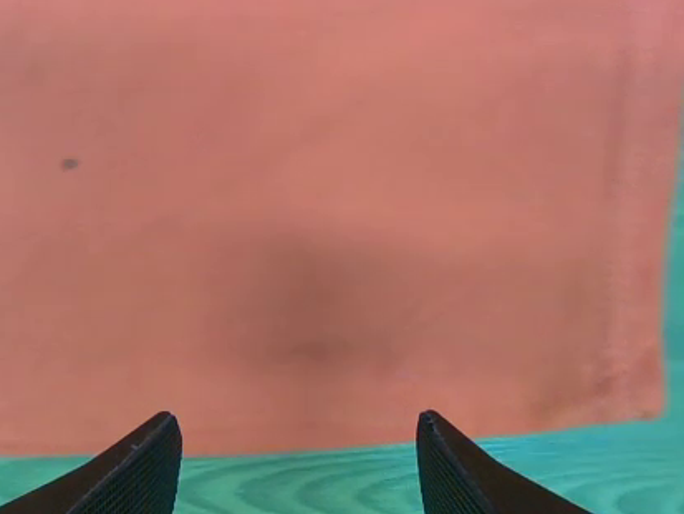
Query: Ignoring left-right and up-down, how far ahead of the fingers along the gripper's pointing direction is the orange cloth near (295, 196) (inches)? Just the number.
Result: 2.6
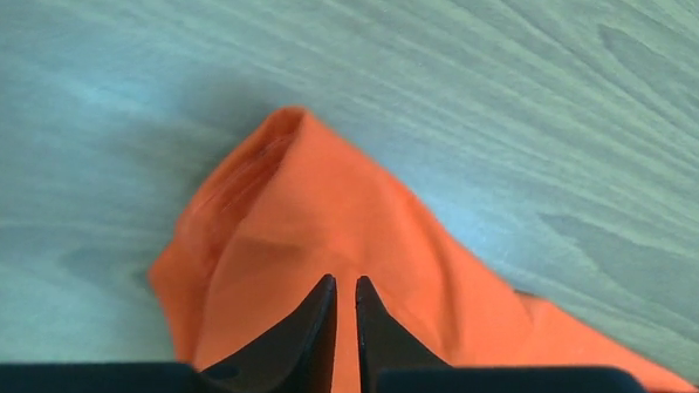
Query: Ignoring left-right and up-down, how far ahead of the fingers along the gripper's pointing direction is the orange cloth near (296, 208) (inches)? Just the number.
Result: 1.2
